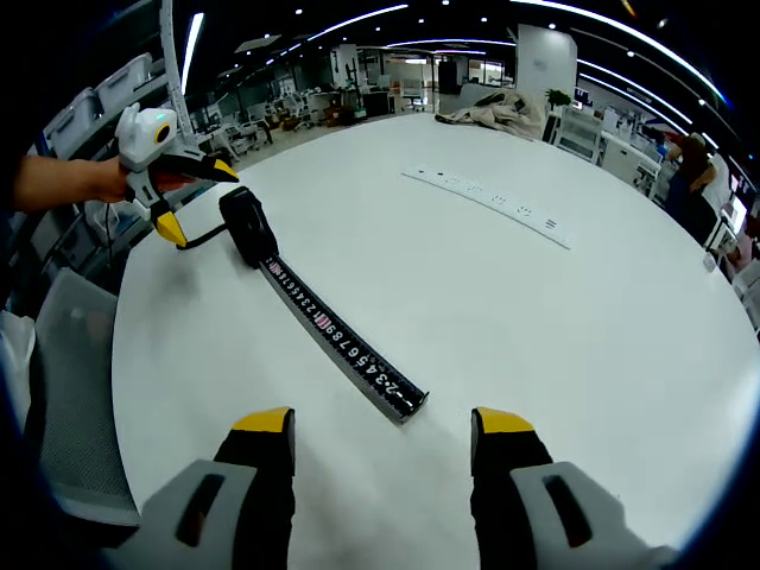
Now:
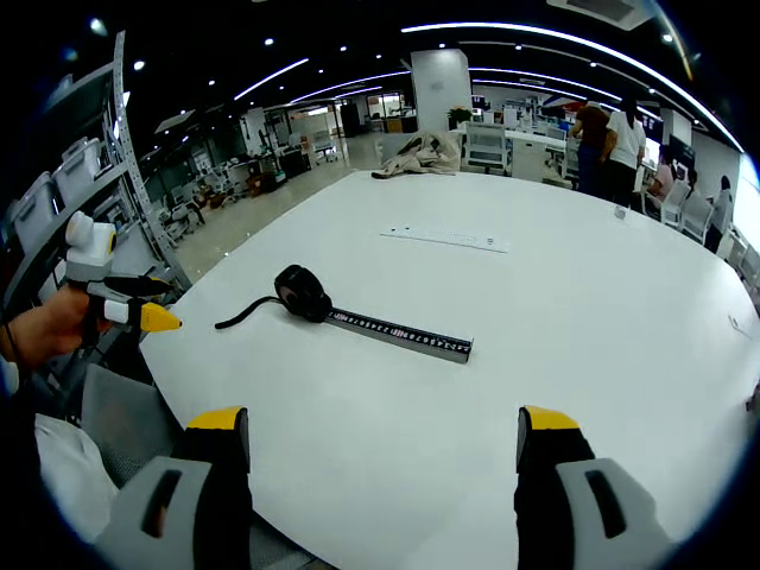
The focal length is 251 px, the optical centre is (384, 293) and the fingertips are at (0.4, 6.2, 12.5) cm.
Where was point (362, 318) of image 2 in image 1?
[295, 280]
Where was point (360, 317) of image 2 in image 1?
[293, 277]
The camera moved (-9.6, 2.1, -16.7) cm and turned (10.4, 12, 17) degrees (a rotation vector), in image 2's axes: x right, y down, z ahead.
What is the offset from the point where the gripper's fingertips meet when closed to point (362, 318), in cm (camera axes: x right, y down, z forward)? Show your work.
Match in image 1: (295, 280)
Lens distortion: small
Corrected for the turn = (295, 280) rotated by (-10.4, -12, -17) degrees = (236, 365)
Disparity in x = 236 − 362 = -126 px
Pixels from centre = 236 − 384 = -148 px
Depth = (focal length × move right − pixels from centre × move ahead) / disparity = (251 × (-9.6) − (-148) × (-16.7)) / (-126) = (-2409.6 − 2471.6) / (-126) = -4881.2 / (-126) = 38.7 cm
Right of the camera = (x − centre x) × depth / focal length = (362 − 384) × 38.7 / 251 = -3.4 cm
Down from the camera = (y − centre y) × depth / focal length = (318 − 293) × 38.7 / 251 = 3.9 cm
From the fingertips = (right, down, depth) − fingertips = (-3.4, 3.9, 38.7) − (0.4, 6.2, 12.5) = (-3.8, -2.3, 26.2) cm
Is that point where the fingertips would close? no
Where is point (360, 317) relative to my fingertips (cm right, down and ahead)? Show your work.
Match in image 1: (293, 277)
Lens distortion: small
Corrected for the turn = (293, 277) rotated by (-10.4, -12, -17) degrees = (233, 362)
Disparity in x = 233 − 360 = -127 px
Pixels from centre = 233 − 384 = -151 px
Depth = (focal length × move right − pixels from centre × move ahead) / disparity = (251 × (-9.6) − (-151) × (-16.7)) / (-127) = (-2409.6 − 2521.7) / (-127) = -4931.3 / (-127) = 38.8 cm
Right of the camera = (x − centre x) × depth / focal length = (360 − 384) × 38.8 / 251 = -3.7 cm
Down from the camera = (y − centre y) × depth / focal length = (317 − 293) × 38.8 / 251 = 3.7 cm
From the fingertips = (right, down, depth) − fingertips = (-3.7, 3.7, 38.8) − (0.4, 6.2, 12.5) = (-4.1, -2.5, 26.3) cm
Is that point where the fingertips would close? no
